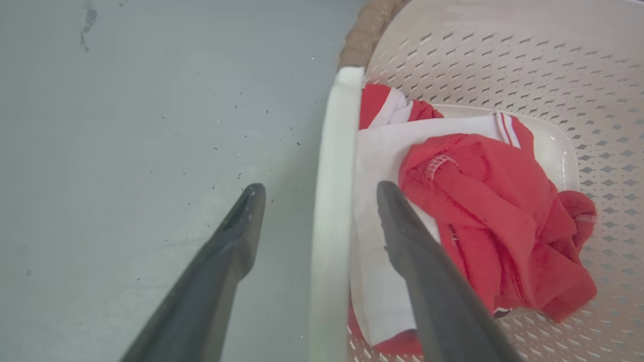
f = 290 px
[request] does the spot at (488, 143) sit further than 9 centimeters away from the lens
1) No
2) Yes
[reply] 2
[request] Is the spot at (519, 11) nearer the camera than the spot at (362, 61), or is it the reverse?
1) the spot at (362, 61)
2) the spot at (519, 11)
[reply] 1
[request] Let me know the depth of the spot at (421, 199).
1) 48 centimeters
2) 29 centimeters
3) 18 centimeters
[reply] 3
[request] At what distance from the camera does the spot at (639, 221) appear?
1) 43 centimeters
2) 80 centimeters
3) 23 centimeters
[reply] 3
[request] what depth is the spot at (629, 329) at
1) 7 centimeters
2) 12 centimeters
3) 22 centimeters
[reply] 3
